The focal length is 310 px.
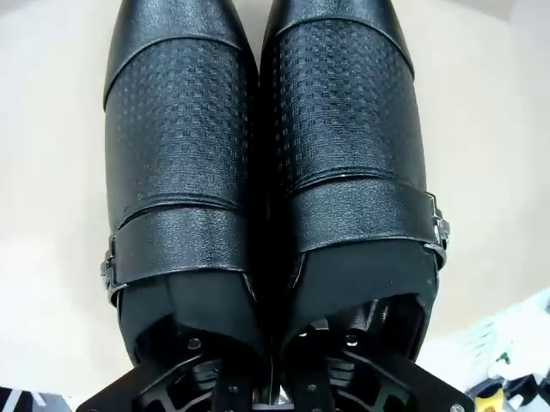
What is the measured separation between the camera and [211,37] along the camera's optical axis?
114 millimetres

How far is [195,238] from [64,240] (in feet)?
0.488

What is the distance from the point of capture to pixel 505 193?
9.90 inches

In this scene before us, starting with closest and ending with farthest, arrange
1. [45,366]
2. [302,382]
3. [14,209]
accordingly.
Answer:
[302,382]
[14,209]
[45,366]

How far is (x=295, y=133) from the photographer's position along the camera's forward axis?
0.116m

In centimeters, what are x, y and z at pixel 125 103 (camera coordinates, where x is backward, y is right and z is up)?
(-11.3, -6.1, 4.4)

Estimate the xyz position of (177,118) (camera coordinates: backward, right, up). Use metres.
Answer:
(-0.109, -0.036, 0.034)

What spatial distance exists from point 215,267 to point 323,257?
0.037m

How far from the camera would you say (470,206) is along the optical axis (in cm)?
24.4

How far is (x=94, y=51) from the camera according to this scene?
15.7 cm

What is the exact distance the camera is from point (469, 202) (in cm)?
24.3

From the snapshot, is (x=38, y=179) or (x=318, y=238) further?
(x=38, y=179)

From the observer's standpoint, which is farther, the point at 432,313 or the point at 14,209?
the point at 432,313

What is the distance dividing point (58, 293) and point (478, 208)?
0.366 metres

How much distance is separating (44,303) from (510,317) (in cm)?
76.9

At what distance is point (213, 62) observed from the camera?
114 mm

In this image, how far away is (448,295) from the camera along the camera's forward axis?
0.268 metres

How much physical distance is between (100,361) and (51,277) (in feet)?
0.281

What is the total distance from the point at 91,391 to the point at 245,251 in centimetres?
25.4

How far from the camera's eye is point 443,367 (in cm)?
52.0

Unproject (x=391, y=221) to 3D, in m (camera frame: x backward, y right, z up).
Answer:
(-0.103, 0.041, -0.004)

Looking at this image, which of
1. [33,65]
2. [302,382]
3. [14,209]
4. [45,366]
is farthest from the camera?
[45,366]

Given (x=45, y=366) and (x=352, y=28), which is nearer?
(x=352, y=28)
